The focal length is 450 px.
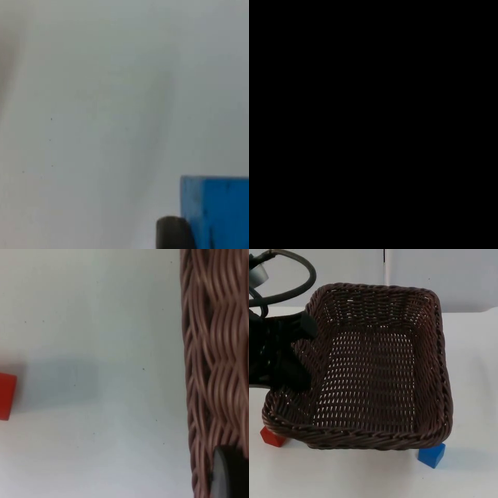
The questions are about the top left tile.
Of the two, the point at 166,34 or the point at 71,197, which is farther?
the point at 166,34

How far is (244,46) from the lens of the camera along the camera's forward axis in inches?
16.80

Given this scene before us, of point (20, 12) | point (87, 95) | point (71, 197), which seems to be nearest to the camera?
point (71, 197)

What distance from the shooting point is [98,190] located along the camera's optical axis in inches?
15.36

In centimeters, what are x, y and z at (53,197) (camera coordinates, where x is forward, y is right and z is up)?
(39.2, -6.1, -6.3)

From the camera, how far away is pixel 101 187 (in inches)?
15.40

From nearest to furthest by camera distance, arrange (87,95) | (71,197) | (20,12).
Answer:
(71,197), (87,95), (20,12)

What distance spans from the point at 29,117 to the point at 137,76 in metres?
0.107

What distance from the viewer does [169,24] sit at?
0.443 metres

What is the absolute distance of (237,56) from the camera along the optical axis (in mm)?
424

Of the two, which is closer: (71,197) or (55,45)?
(71,197)

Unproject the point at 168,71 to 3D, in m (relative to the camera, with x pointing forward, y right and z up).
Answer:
(0.425, 0.041, 0.049)

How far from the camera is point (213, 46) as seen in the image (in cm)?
43.0

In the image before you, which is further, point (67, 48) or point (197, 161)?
point (67, 48)

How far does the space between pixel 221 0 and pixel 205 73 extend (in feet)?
0.262

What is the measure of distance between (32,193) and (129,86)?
131 millimetres

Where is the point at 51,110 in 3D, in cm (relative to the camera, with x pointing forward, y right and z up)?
(42.2, -6.8, 1.3)

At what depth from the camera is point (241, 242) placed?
0.298 ft

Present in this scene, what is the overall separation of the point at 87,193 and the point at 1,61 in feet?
0.525

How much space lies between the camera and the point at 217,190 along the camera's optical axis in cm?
9.4

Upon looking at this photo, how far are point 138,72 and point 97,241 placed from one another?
158 mm

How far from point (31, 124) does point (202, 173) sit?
0.161 metres

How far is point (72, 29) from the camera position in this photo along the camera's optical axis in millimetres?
452
